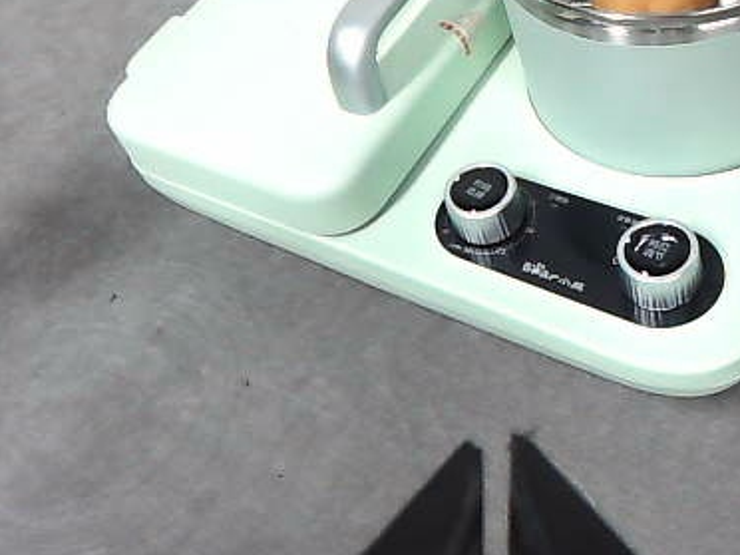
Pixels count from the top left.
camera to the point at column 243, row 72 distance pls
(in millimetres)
Roughly 468 millimetres.

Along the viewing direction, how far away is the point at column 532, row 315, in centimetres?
Roughly 37.1 centimetres.

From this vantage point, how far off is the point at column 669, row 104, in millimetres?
Roughly 352 millimetres.

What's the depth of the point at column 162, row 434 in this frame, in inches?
Roughly 18.4 inches.

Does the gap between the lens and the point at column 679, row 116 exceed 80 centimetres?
No.

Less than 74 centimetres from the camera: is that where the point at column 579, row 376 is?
Yes.

